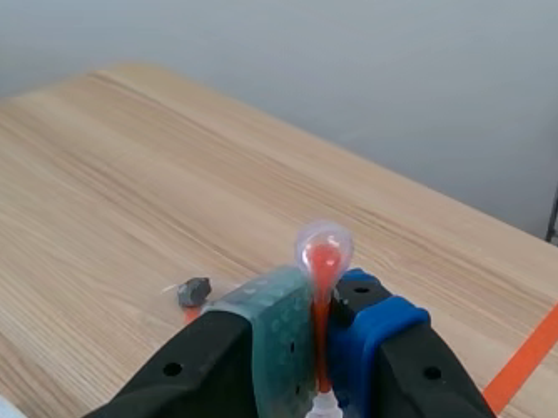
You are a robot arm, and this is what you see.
point [224, 29] depth (from camera) (millimeters) ... 1130
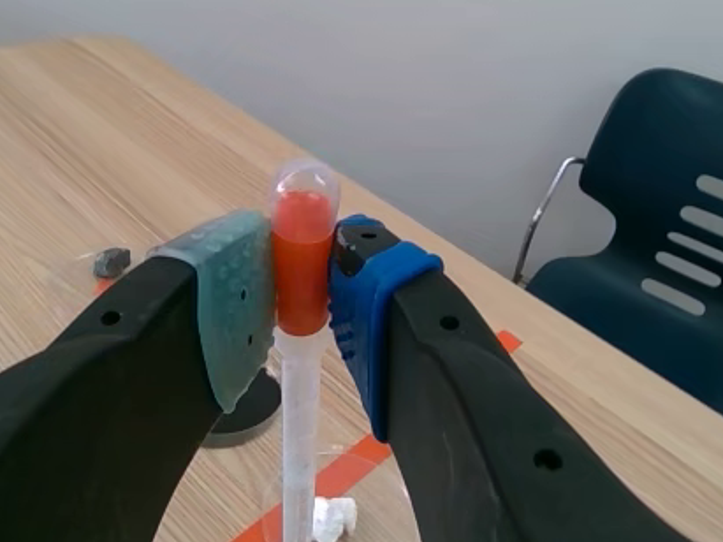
point [685, 194] depth (from camera) (millimeters) ... 1052
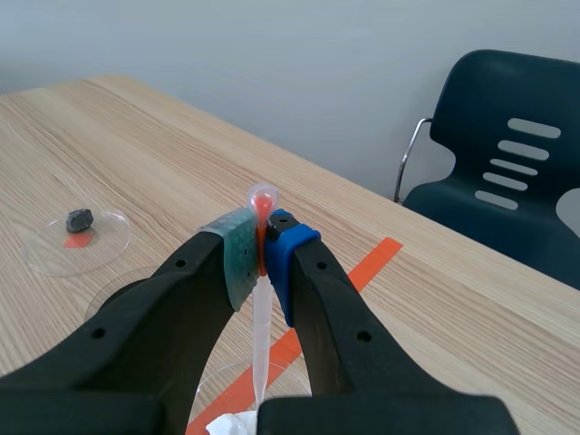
point [349, 27] depth (from camera) (millimeters) ... 838
